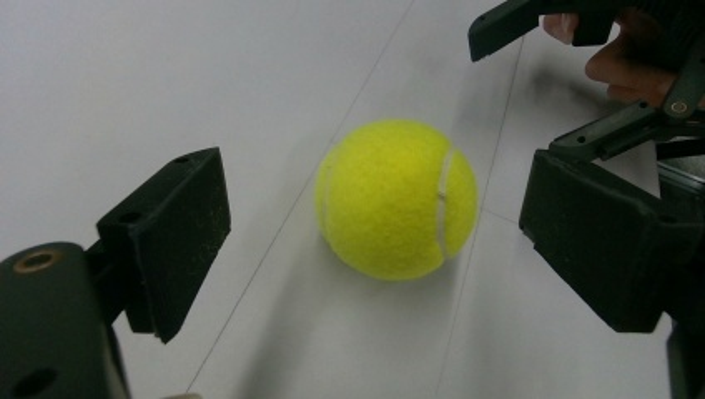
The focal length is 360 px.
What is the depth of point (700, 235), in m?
0.06
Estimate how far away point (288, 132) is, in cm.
20.5
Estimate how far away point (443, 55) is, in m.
0.27
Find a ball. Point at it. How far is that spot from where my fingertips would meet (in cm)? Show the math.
Where the fingertips would meet: at (368, 184), depth ≈ 10.8 cm
Ball: at (396, 200), depth ≈ 12.2 cm
Forward = object depth - fingertip depth = 12.2 - 10.8 = 1.4 cm
Right of the fingertips ≈ 1.0 cm
Down from the fingertips ≈ 0.5 cm
Straight-line distance = sqrt(forward^2 + right^2 + down^2) = sqrt(1.4^2 + 1.0^2 + 0.5^2) = 1.8 cm
